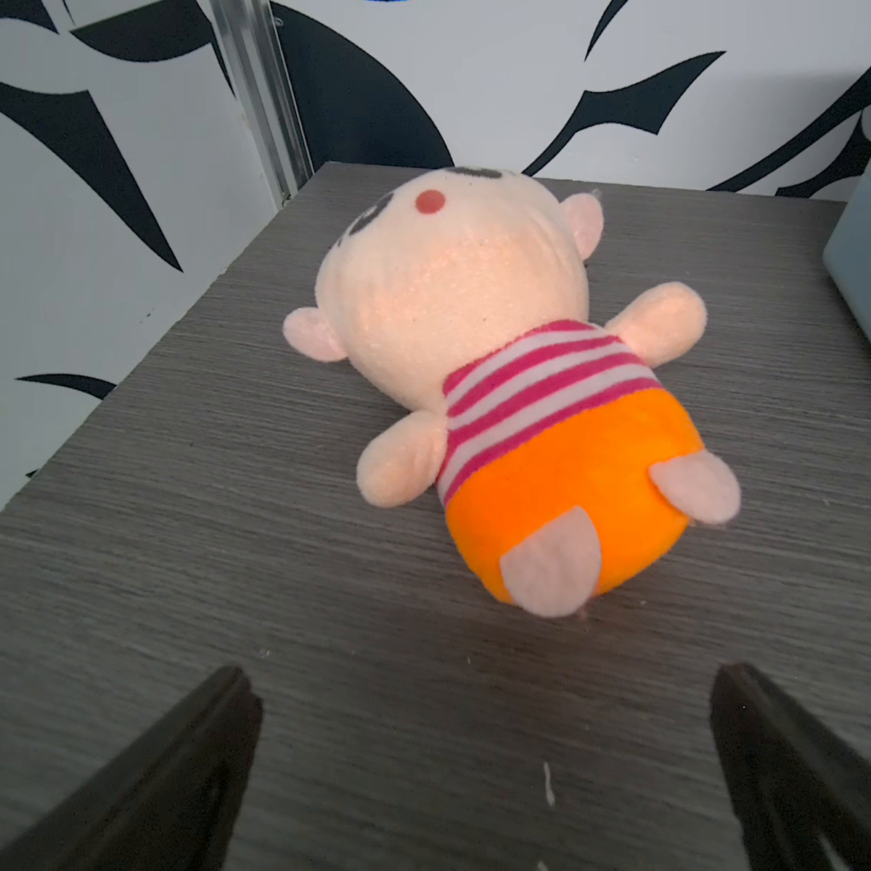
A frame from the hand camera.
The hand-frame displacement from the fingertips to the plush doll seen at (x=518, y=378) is 16 mm to the right, 28 mm up and 87 mm forward.
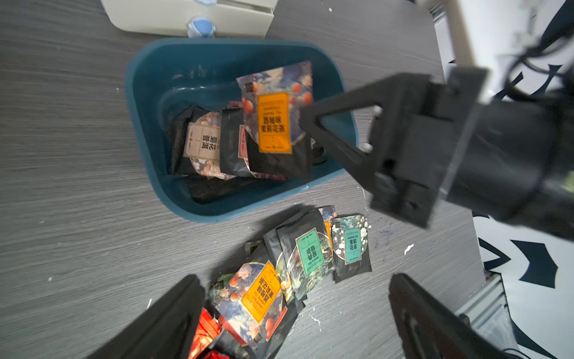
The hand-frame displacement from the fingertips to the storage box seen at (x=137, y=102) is 128 mm to the left, 62 mm up and 112 mm forward.
